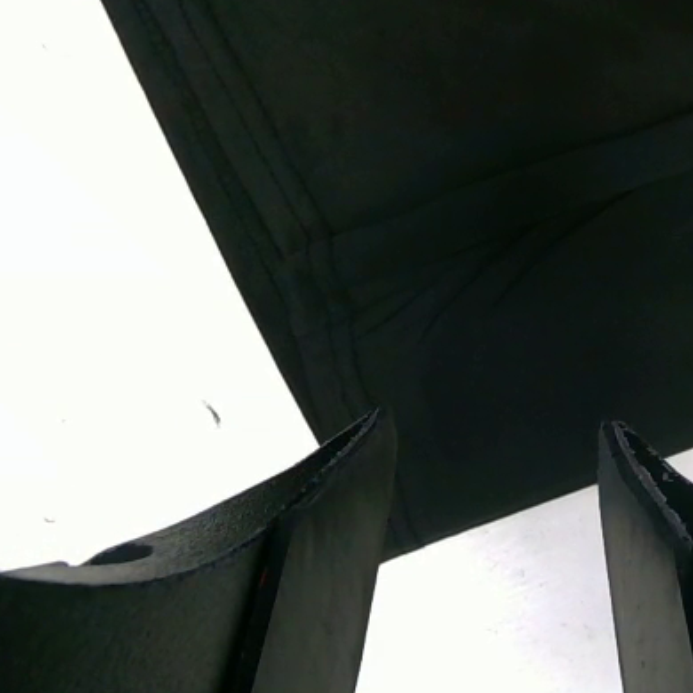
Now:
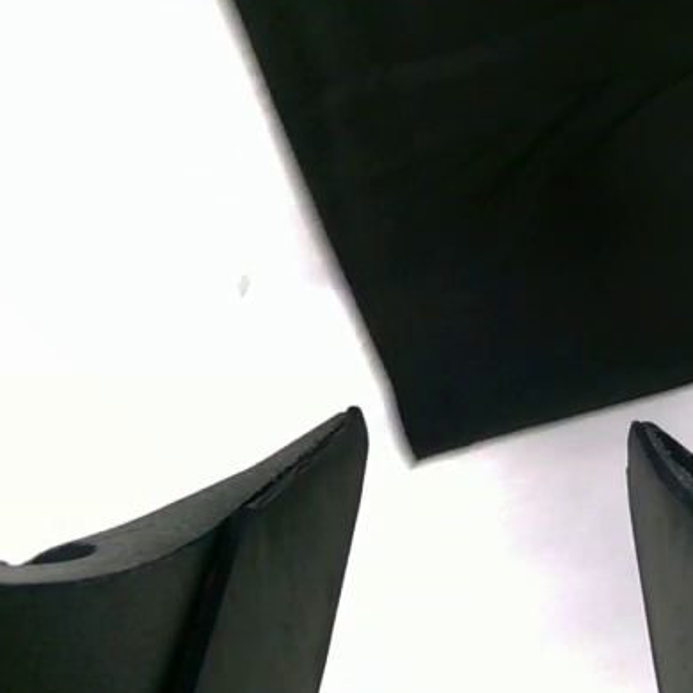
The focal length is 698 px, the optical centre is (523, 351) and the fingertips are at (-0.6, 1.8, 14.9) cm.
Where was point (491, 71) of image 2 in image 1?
[417, 233]
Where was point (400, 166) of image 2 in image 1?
[347, 313]
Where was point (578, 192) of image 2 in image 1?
[503, 320]
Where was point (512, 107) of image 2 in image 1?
[438, 259]
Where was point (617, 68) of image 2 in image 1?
[526, 221]
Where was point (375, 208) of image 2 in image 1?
[329, 348]
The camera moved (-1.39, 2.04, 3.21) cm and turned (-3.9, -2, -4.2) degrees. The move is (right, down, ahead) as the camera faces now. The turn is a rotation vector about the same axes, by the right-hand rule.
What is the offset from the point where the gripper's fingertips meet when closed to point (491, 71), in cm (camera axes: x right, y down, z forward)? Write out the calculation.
Same point in image 1: (417, 233)
Lens distortion: small
Corrected for the turn = (417, 233) rotated by (3.9, 2, 4.2) degrees = (451, 177)
Disparity in y = 177 - 71 = 106 px
Pixels from centre = 177 - 351 = -174 px
Depth = (focal length × move down - pixels from centre × move ahead) / disparity = (698 × 2.04 - (-174) × 3.21) / 106 = (1423.92 - (-558.54)) / 106 = 1982.46 / 106 = 18.7 cm
Right of the camera = (x - centre x) × depth / focal length = (491 - 523) × 18.7 / 698 = -0.9 cm
Down from the camera = (y - centre y) × depth / focal length = (71 - 351) × 18.7 / 698 = -7.5 cm
Offset = (right, down, depth) - fingertips = (-0.9, -7.5, 18.7) - (-0.6, 1.8, 14.9) = (-0.3, -9.3, 3.8) cm
Between the fingers? no
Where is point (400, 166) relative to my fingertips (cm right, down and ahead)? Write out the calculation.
Same point in image 1: (347, 313)
Lens distortion: small
Corrected for the turn = (347, 313) rotated by (3.9, 2, 4.2) degrees = (377, 254)
Disparity in y = 254 - 166 = 88 px
Pixels from centre = 254 - 351 = -97 px
Depth = (focal length × move down - pixels from centre × move ahead) / disparity = (698 × 2.04 - (-97) × 3.21) / 88 = (1423.92 - (-311.37)) / 88 = 1735.29 / 88 = 19.7 cm
Right of the camera = (x - centre x) × depth / focal length = (400 - 523) × 19.7 / 698 = -3.5 cm
Down from the camera = (y - centre y) × depth / focal length = (166 - 351) × 19.7 / 698 = -5.2 cm
Offset = (right, down, depth) - fingertips = (-3.5, -5.2, 19.7) - (-0.6, 1.8, 14.9) = (-2.9, -7.0, 4.8) cm
Between the fingers? no
